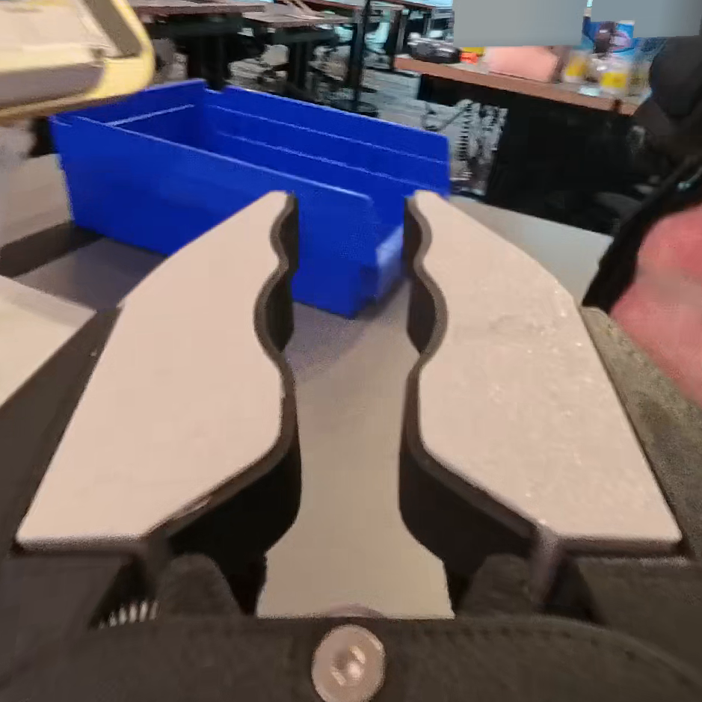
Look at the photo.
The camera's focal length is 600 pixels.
So how far away from us is the blue bin at (226,183) in this picture? -> Close to 41.4cm.
For my depth test, please say which of the spot at (37,31) and the spot at (67,398) is the farther object. -> The spot at (37,31) is farther.
From where this photo was taken, how far away is the spot at (626,428)? -> 7.7cm from the camera.
Could you estimate how far the spot at (286,291) is from the camera? -> About 9.9cm from the camera.
Which is closest to the camera between the spot at (185,93) and the spot at (40,477)? -> The spot at (40,477) is the nearer one.
What's the length of the vector from the blue bin at (226,183) to the spot at (40,477)? -> Around 37.3cm, point to point.
